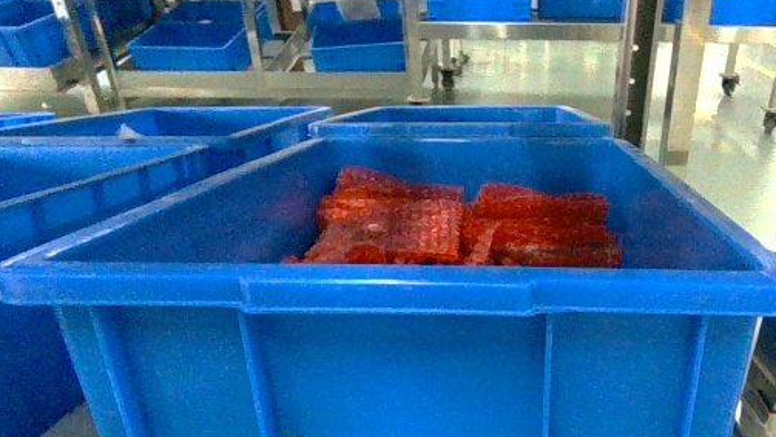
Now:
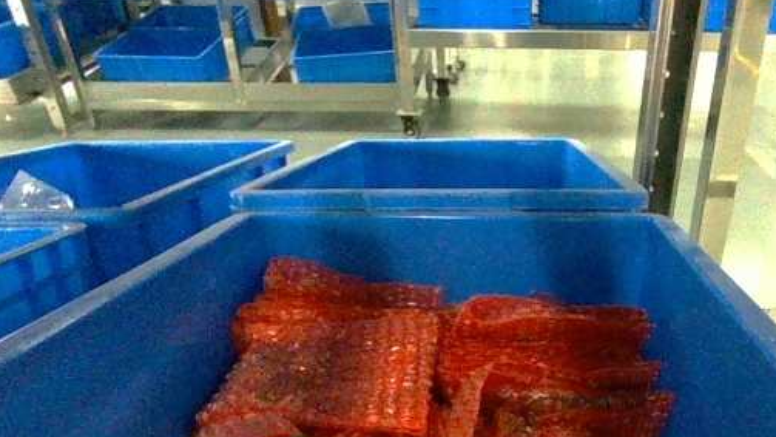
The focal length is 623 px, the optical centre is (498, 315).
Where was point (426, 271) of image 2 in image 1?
[452, 177]
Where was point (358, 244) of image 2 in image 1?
[402, 160]
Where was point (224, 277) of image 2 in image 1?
[312, 174]
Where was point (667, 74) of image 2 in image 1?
[635, 46]
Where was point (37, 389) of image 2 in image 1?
[235, 203]
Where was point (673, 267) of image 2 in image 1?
[623, 165]
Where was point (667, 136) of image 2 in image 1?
[636, 96]
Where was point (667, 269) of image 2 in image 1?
[619, 168]
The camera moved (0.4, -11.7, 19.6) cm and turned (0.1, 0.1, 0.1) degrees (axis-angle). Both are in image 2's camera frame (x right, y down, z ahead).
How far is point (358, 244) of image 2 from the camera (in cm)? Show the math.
Match in image 1: (402, 160)
Lens distortion: small
With the camera's turn undone = (402, 160) rotated by (-0.1, -0.1, -0.1) degrees = (401, 161)
Shift in y = 161 - 244 = -83 px
Pixels from centre = 161 - 315 = -154 px
Depth = (focal length · move down - pixels from centre · move ahead) / shift = (623 · (-11.7) - (-154) · 19.6) / (-83) = (-7289.1 - (-3018.4)) / (-83) = -4270.7 / (-83) = 51.5 cm
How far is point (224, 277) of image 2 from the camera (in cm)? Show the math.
Match in image 1: (312, 174)
Lens distortion: small
With the camera's turn undone = (312, 174) rotated by (-0.1, -0.1, -0.1) degrees = (311, 175)
Shift in y = 175 - 277 = -102 px
Pixels from centre = 175 - 315 = -140 px
Depth = (focal length · move down - pixels from centre · move ahead) / shift = (623 · (-11.7) - (-140) · 19.6) / (-102) = (-7289.1 - (-2744)) / (-102) = -4545.1 / (-102) = 44.6 cm
